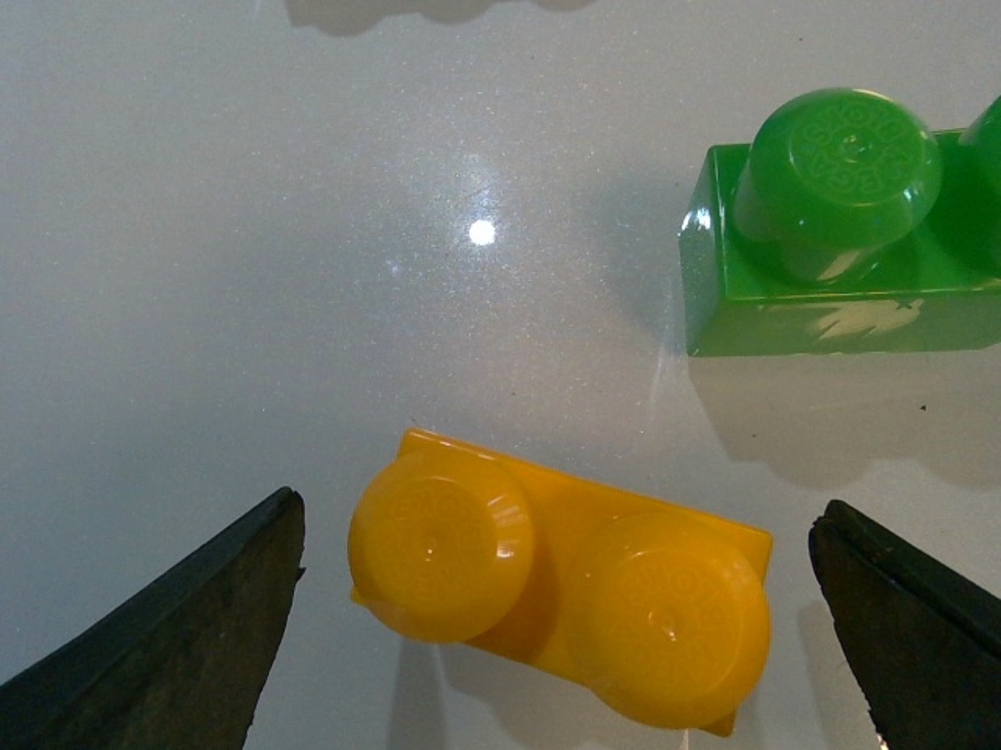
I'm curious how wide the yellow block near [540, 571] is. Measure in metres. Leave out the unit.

0.029

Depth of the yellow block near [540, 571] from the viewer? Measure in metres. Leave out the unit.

0.094

